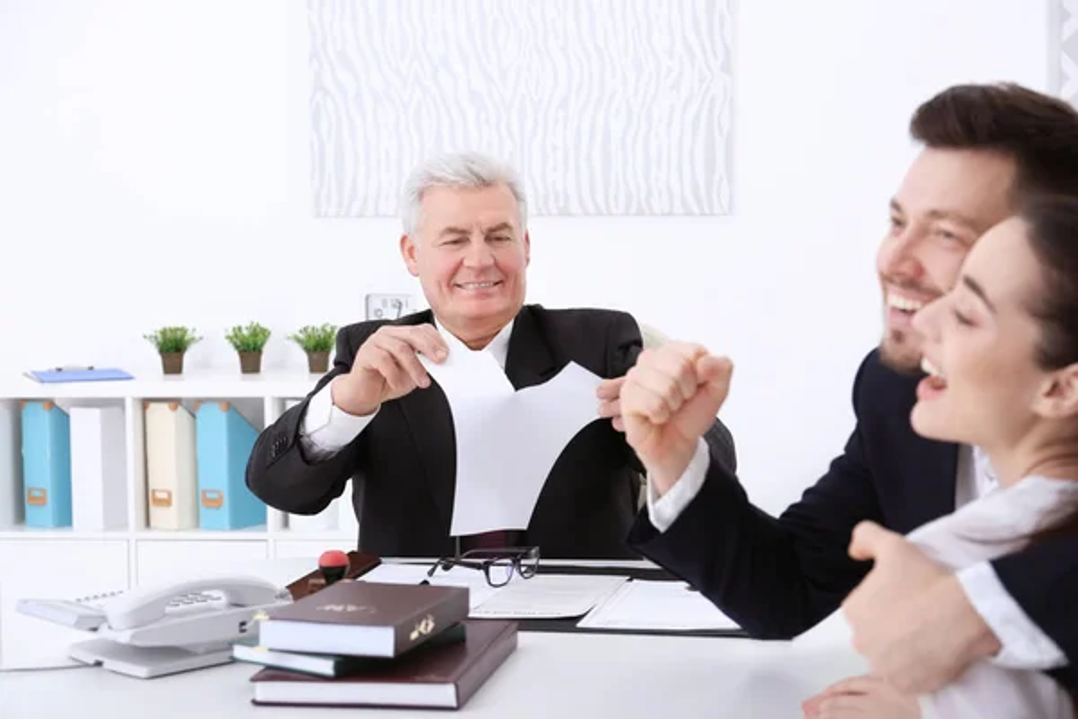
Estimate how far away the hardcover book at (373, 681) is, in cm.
132.5
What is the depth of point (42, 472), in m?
3.619
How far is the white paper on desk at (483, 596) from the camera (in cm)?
184.3
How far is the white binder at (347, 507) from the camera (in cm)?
350.8
